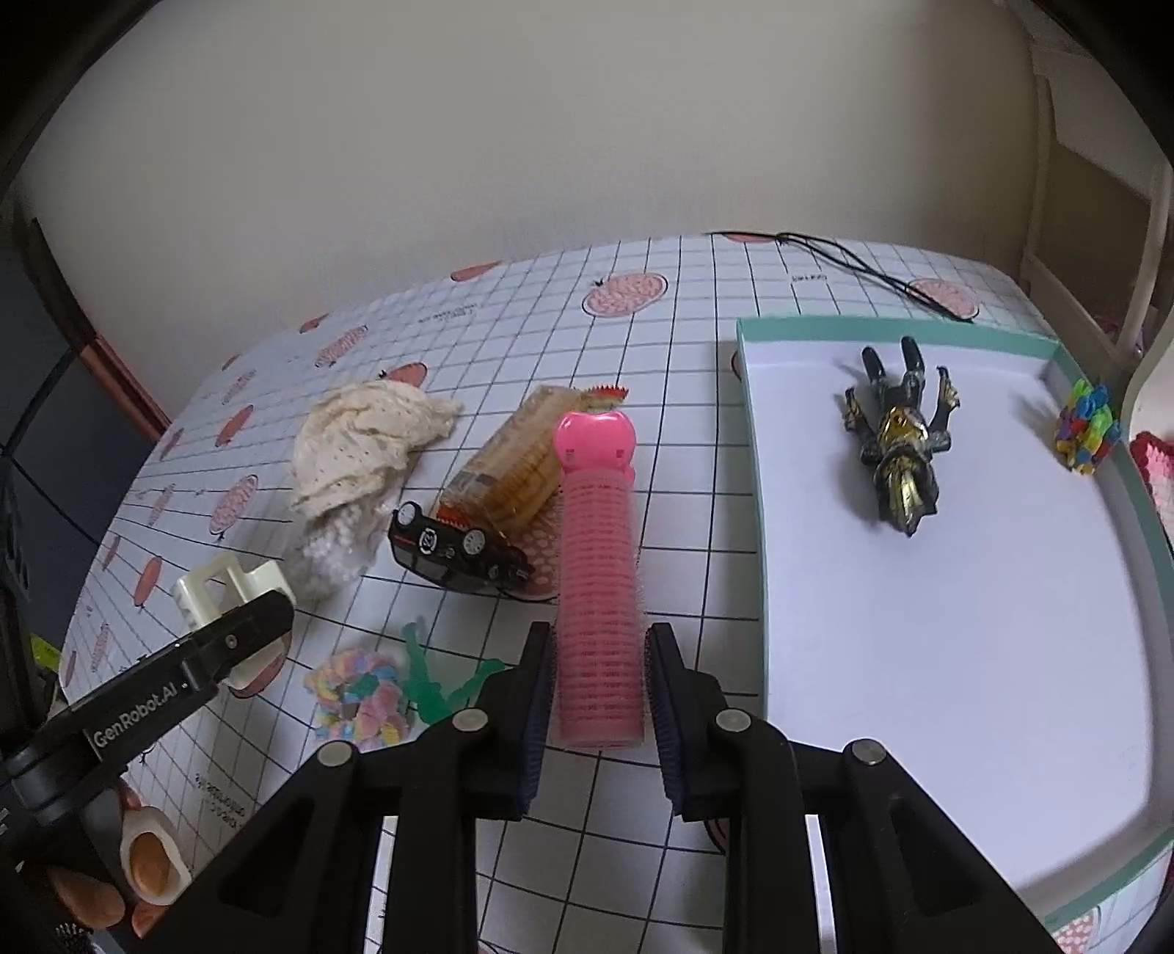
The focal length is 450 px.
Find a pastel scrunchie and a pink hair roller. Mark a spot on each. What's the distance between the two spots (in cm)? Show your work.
Pastel scrunchie: at (360, 698), depth ≈ 14.8 cm
Pink hair roller: at (599, 588), depth ≈ 12.1 cm
Difference across the image ≈ 10.5 cm
Depth difference = 14.8 − 12.1 = 2.7 cm
Distance = √(difference across the image² + depth difference²) = √(10.5² + 2.7²) = 10.8 cm
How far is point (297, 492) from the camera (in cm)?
19.0
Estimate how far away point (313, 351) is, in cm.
44.0
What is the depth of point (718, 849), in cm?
11.6
